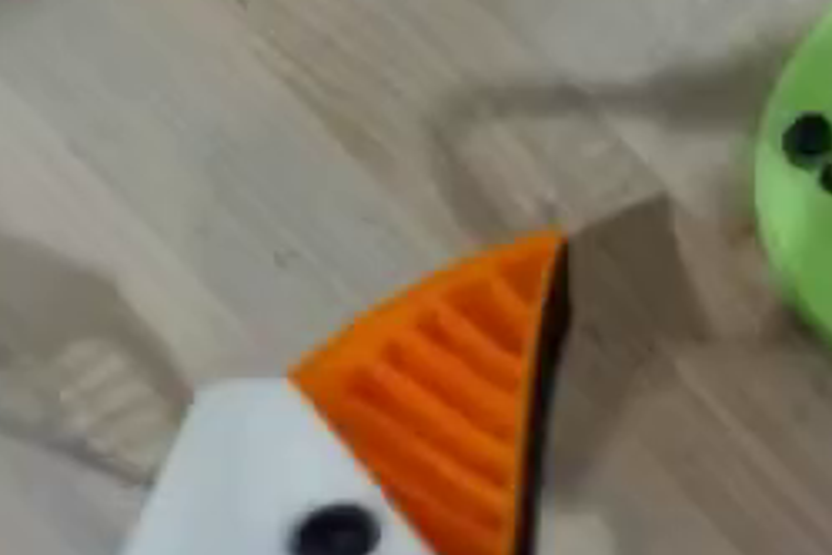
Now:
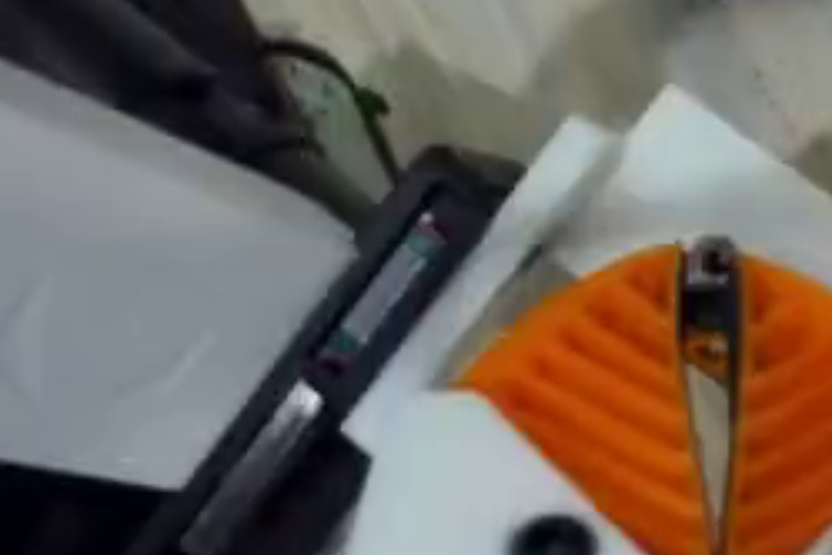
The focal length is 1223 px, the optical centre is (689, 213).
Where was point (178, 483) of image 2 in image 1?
out of view
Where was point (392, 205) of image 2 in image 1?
out of view
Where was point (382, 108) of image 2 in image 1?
out of view
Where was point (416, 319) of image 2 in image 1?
out of view
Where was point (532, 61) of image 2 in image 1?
out of view
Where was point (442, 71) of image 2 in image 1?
out of view
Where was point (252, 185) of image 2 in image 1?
out of view
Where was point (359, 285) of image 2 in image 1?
out of view
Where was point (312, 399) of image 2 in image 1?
out of view
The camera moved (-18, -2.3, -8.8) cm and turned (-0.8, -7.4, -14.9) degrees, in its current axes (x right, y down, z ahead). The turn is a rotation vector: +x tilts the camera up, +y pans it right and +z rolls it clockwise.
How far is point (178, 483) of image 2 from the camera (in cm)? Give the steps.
Match in image 1: out of view, so can't triangulate
Depth by eye ~ 21.4 cm
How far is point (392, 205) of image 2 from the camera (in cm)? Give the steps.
Match in image 1: out of view, so can't triangulate
Depth by eye ~ 21.5 cm
